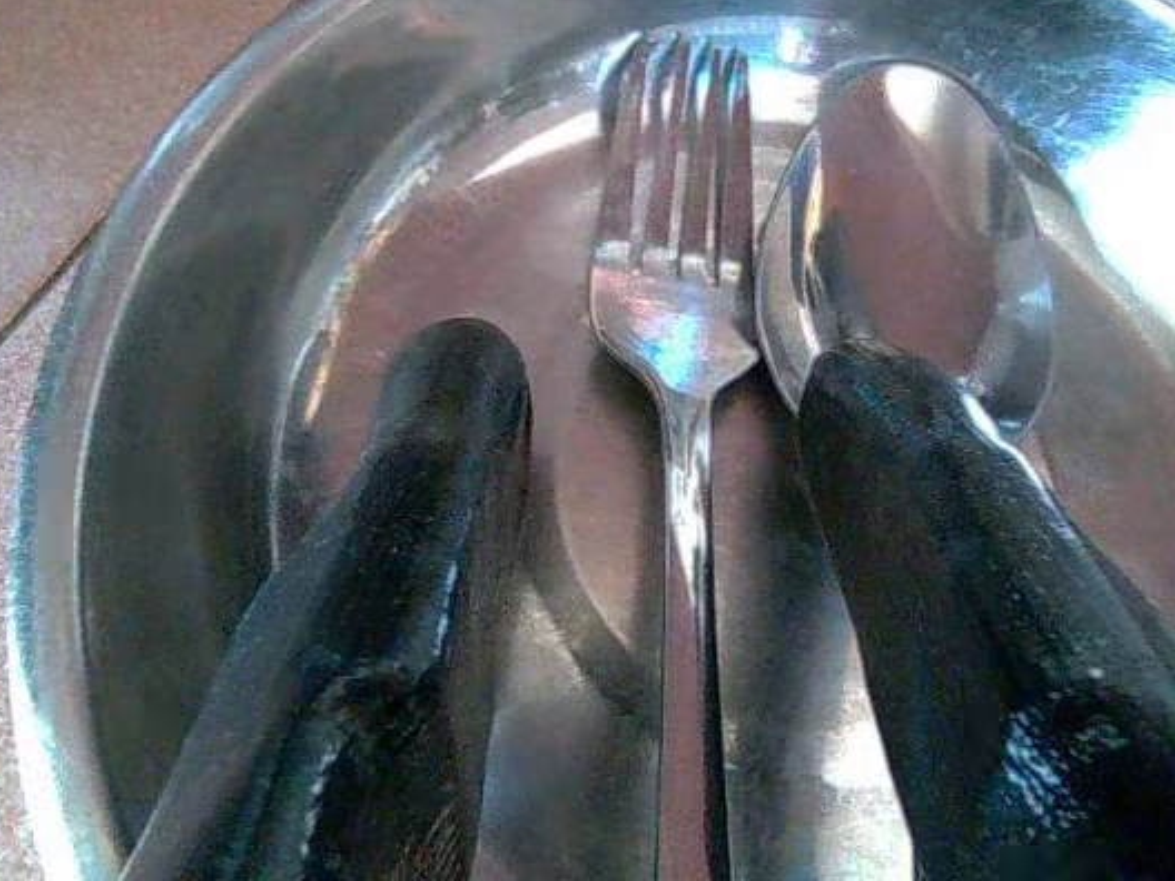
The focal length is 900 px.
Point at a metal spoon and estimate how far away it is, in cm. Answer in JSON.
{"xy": [902, 234], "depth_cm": 13.0}
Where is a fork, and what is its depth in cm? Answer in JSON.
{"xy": [668, 279], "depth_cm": 12.8}
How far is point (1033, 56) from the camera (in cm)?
14.6
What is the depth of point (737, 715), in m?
0.102
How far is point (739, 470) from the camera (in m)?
0.118
